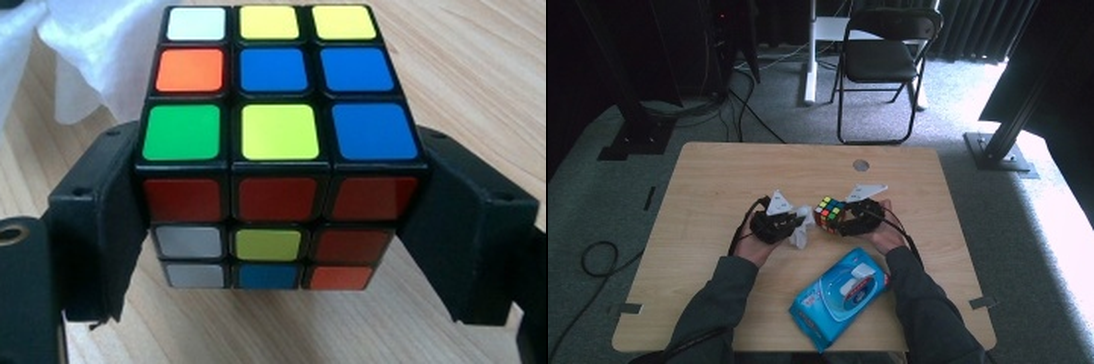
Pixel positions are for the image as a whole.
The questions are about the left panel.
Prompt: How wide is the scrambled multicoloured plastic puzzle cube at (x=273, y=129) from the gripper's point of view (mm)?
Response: 47mm

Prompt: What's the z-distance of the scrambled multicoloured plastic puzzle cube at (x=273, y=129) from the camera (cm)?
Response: 7cm

